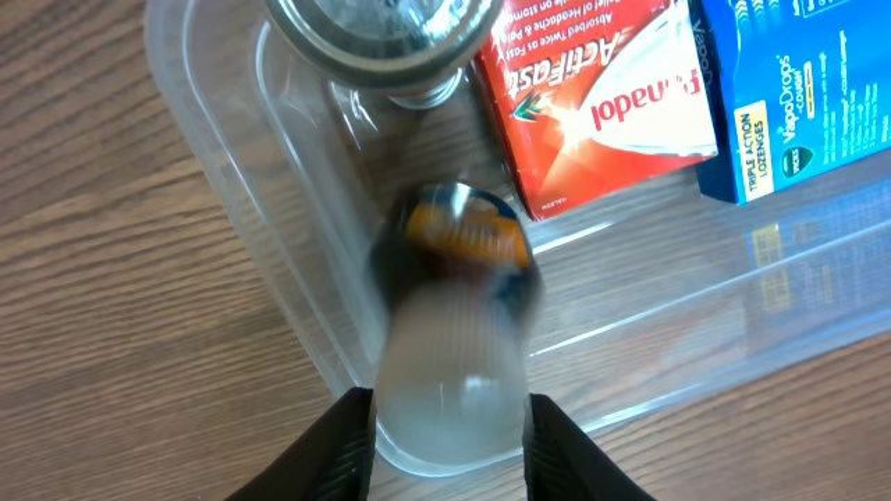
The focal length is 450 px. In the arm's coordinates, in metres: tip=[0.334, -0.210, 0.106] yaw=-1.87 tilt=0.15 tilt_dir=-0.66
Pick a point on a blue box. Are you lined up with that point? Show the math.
Blue box: pixel (794, 53)
Spot straight below the gripper: (430, 248)
Gap right in the picture ≈ 0.119 m
Gap up in the picture ≈ 0.081 m
Picture right, in the arm's axes = (cos(yaw), sin(yaw)) = (cos(-1.87), sin(-1.87)) = (-0.295, -0.956)
Picture up, in the arm's axes = (-sin(yaw), cos(yaw)) = (0.956, -0.295)
Move = gap right × picture right + gap up × picture up = 0.119 × (-0.295, -0.956) + 0.081 × (0.956, -0.295) = (0.042, -0.138) m
New position = tip + move = (0.334, -0.210) + (0.042, -0.138) = (0.376, -0.348) m
Length of the move = √(0.042² + (-0.138)²) = 0.144 m
Lined up (within 0.02 m)? 0.144 ≥ 0.02, so no
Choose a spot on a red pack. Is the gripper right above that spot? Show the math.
Red pack: pixel (589, 61)
Spot straight below the gripper: (430, 248)
Gap right in the picture ≈ 0.052 m
Gap up in the picture ≈ 0.077 m
Picture right, in the arm's axes = (cos(yaw), sin(yaw)) = (cos(-1.87), sin(-1.87)) = (-0.295, -0.956)
Picture up, in the arm's axes = (-sin(yaw), cos(yaw)) = (0.956, -0.295)
Move = gap right × picture right + gap up × picture up = 0.052 × (-0.295, -0.956) + 0.077 × (0.956, -0.295) = (0.058, -0.072) m
New position = tip + move = (0.334, -0.210) + (0.058, -0.072) = (0.392, -0.282) m
Length of the move = √(0.058² + (-0.072)²) = 0.092 m
Lined up (within 0.02 m)? 0.092 ≥ 0.02, so no
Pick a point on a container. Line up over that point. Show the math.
Container: pixel (706, 291)
Spot straight below the gripper: (430, 248)
Gap right in the picture ≈ 0.133 m
Gap up in the picture ≈ -0.022 m
Picture right, in the arm's axes = (cos(yaw), sin(yaw)) = (cos(-1.87), sin(-1.87)) = (-0.295, -0.956)
Picture up, in the arm's axes = (-sin(yaw), cos(yaw)) = (0.956, -0.295)
Move = gap right × picture right + gap up × picture up = 0.133 × (-0.295, -0.956) + (-0.022) × (0.956, -0.295) = (-0.060, -0.121) m
New position = tip + move = (0.334, -0.210) + (-0.060, -0.121) = (0.274, -0.331) m
Length of the move = √((-0.060)² + (-0.121)²) = 0.135 m
Lined up already (within 0.02 m)? 0.135 ≥ 0.02, so no
